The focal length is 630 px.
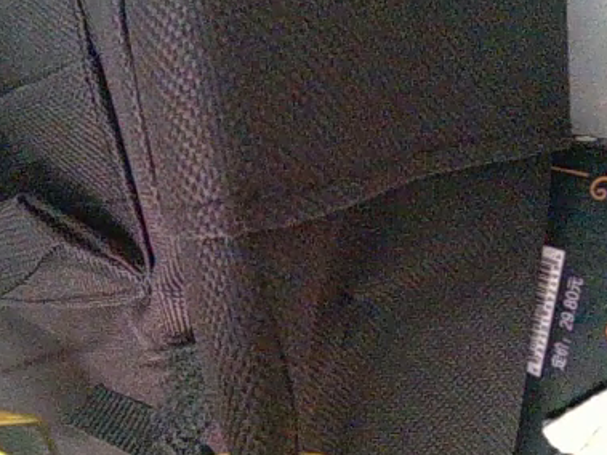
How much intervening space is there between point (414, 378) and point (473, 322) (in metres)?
0.017

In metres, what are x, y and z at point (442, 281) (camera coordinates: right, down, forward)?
(0.026, 0.010, 0.120)

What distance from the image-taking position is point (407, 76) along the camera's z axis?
9.2cm

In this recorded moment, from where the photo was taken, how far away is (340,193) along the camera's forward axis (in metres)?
0.082

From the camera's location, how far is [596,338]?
13.3cm

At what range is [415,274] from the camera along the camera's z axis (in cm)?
11.6

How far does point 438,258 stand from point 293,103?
5.3 centimetres

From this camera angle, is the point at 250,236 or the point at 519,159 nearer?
the point at 250,236

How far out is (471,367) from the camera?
12.7 centimetres

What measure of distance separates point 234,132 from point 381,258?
4.8cm

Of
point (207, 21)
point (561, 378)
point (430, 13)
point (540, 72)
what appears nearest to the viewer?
point (207, 21)

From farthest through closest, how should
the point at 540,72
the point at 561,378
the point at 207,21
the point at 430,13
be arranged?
the point at 561,378 > the point at 540,72 > the point at 430,13 > the point at 207,21

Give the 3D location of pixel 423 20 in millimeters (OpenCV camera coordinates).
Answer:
(17, -30, 93)

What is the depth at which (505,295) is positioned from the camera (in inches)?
5.03

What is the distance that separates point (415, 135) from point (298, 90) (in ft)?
0.079

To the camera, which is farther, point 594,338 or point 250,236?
point 594,338

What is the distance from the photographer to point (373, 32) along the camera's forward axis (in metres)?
0.086

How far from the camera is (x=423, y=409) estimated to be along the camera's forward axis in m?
0.123

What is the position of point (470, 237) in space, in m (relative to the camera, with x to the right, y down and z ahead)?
(0.031, 0.002, 0.119)

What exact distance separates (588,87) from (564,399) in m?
0.067

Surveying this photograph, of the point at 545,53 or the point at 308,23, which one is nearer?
the point at 308,23

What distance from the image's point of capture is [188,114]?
0.070 metres
